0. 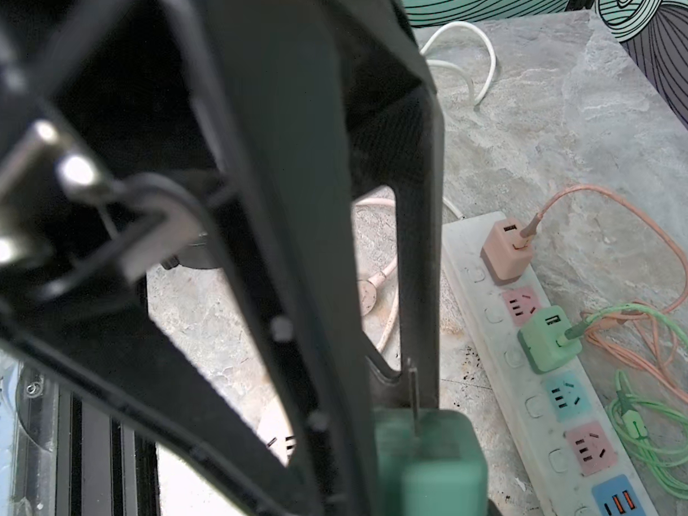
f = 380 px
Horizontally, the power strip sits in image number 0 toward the right.
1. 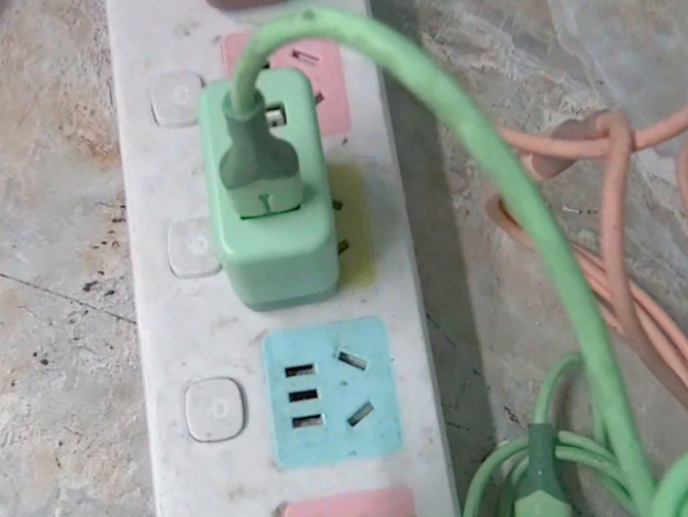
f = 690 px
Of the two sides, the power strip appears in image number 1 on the left.
